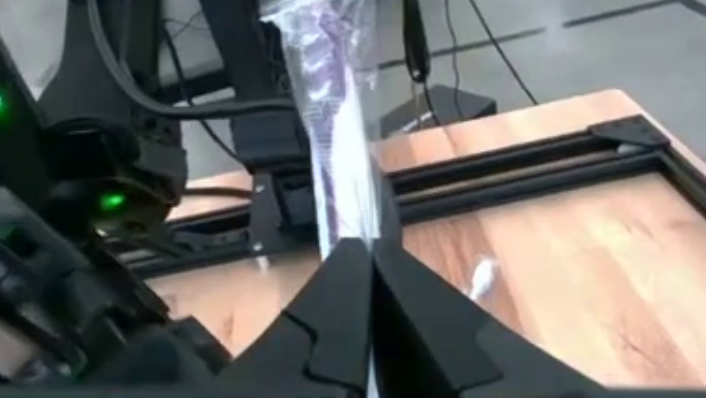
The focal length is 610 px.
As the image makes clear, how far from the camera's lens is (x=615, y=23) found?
9.633ft

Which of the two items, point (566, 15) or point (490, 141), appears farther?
point (566, 15)

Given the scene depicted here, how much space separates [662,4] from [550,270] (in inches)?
116.95

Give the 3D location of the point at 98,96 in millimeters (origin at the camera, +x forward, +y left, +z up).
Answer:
(278, 122, 49)

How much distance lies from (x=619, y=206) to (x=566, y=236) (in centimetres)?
6.7

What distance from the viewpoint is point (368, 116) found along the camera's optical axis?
0.399 feet

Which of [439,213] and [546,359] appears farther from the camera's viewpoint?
[439,213]

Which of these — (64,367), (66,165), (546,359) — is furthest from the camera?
(66,165)

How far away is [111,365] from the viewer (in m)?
0.16

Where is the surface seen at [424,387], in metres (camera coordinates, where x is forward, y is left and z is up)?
(0.073, -0.008, -0.022)

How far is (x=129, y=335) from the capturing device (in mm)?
170

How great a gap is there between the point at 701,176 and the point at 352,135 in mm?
579

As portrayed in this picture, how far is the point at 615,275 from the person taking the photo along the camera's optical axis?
1.764 feet

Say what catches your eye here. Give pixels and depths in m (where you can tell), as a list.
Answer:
- clear-wrapped toothbrush [338,43]
- wrapper [346,167]: 0.120 m

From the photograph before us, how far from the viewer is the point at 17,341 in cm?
14.1

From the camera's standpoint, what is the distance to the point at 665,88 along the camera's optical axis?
240.6cm

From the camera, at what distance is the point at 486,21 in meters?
3.23

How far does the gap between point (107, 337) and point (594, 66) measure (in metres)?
2.78
